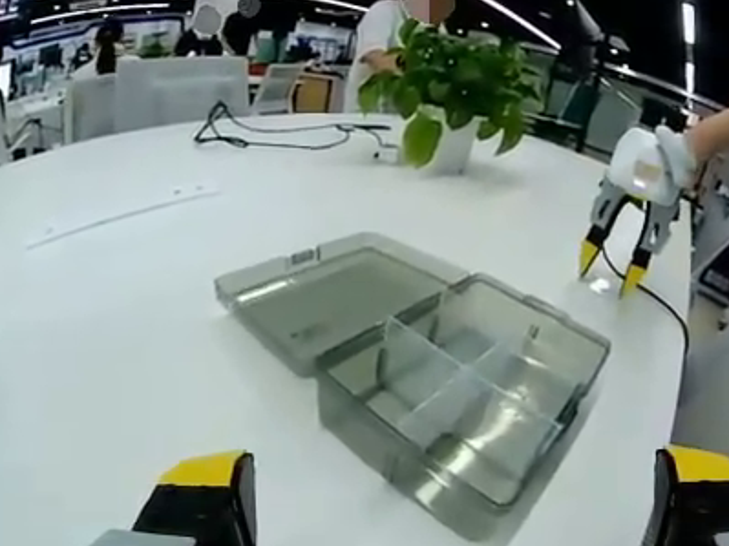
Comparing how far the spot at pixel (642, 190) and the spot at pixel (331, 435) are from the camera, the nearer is the spot at pixel (331, 435).
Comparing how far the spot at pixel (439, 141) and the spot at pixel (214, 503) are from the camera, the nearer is the spot at pixel (214, 503).
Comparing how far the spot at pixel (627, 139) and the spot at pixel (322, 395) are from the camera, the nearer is the spot at pixel (322, 395).
